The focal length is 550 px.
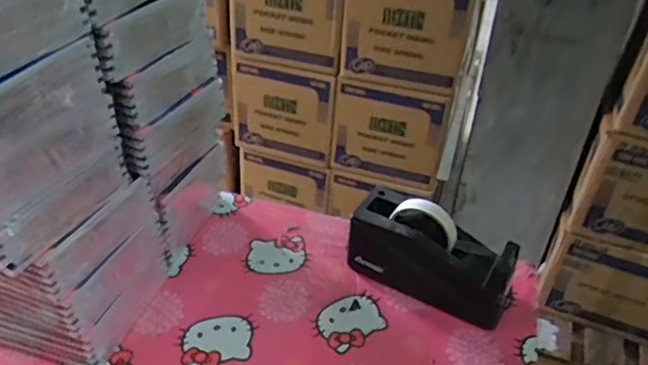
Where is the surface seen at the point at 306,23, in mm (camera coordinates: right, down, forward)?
(-44, -406, 1412)

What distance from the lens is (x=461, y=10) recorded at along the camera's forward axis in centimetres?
129.7

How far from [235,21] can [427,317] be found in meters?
1.071

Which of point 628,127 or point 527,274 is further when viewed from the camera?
point 628,127

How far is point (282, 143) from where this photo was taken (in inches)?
64.44

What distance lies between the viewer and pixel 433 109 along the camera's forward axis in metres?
1.394

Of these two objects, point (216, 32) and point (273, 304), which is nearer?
point (273, 304)

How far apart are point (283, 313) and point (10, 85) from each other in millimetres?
393

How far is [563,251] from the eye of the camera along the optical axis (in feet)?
4.877

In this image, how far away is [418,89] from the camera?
4.631ft

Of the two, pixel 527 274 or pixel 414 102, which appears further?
pixel 414 102

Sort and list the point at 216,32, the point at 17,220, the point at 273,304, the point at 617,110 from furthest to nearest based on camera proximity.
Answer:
the point at 216,32 → the point at 617,110 → the point at 273,304 → the point at 17,220

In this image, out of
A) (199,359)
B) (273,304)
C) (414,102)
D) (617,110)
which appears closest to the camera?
(199,359)

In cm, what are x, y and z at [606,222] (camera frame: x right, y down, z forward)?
(70.2, 10.0, 137.8)

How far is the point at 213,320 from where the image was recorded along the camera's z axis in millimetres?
664

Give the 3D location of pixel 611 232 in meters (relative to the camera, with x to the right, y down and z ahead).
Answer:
(0.718, 0.126, 1.385)

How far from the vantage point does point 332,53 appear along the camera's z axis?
145.6 centimetres

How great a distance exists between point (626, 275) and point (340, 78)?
895mm

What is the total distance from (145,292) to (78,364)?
0.109 m

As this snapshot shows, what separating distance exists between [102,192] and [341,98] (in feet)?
3.328

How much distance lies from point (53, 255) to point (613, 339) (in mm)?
1464

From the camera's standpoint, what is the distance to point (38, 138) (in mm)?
468

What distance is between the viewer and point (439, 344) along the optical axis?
2.117 ft
